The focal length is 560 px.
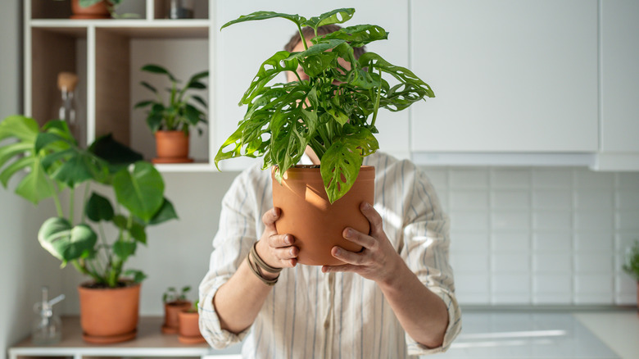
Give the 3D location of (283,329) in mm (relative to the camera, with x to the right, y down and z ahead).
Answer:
(-76, 311, 1166)

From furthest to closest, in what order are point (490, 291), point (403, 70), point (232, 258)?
point (490, 291)
point (232, 258)
point (403, 70)

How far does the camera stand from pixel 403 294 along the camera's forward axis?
2.89ft

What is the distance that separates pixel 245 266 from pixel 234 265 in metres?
0.20

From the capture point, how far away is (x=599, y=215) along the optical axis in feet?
6.95

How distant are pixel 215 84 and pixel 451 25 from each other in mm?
756

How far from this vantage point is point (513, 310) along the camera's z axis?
2.12m

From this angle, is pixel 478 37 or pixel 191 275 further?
pixel 191 275

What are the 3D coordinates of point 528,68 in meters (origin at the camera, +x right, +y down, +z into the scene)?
(0.65, -0.35, 1.74)

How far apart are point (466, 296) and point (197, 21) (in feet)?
4.51

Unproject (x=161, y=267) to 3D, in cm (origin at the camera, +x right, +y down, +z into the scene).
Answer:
(-61, 34, 218)

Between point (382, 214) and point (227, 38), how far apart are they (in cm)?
86

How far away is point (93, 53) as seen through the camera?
1807 millimetres

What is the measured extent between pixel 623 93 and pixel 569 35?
247 mm

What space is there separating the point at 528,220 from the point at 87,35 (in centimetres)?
175

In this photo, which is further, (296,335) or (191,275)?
(191,275)

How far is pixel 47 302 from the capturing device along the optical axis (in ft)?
6.04

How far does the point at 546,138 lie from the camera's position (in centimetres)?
175

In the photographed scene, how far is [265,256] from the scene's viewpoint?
0.80 m

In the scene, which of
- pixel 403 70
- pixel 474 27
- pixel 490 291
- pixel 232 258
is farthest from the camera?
pixel 490 291

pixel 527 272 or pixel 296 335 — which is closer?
pixel 296 335

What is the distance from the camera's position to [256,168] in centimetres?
122

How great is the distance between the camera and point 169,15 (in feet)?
6.32
